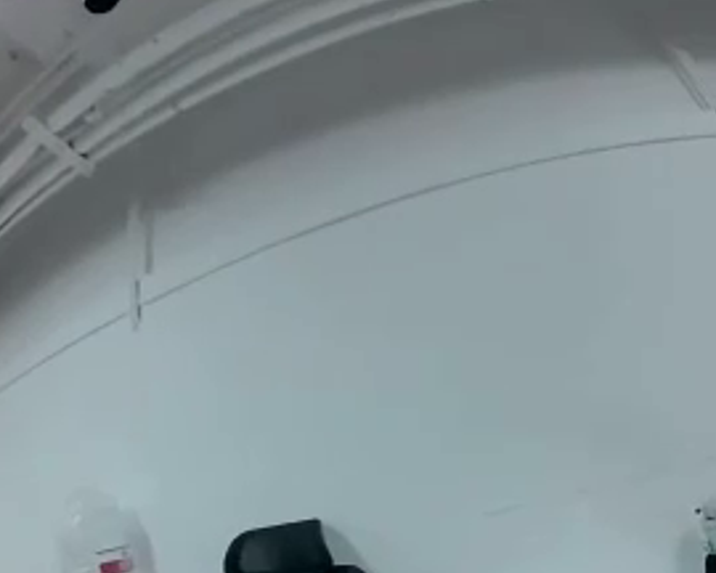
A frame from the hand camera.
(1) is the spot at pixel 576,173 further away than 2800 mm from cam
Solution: No.
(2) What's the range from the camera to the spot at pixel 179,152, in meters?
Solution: Looks like 2.063 m.
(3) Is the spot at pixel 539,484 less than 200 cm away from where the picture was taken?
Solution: Yes.
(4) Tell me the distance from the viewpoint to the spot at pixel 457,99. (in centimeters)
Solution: The camera is 163.0 cm from the spot at pixel 457,99.
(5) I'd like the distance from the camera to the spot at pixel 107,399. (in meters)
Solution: Somewhere near 1.555 m.
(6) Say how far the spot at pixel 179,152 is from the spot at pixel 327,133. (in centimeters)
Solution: Somewhere around 83.9 cm.
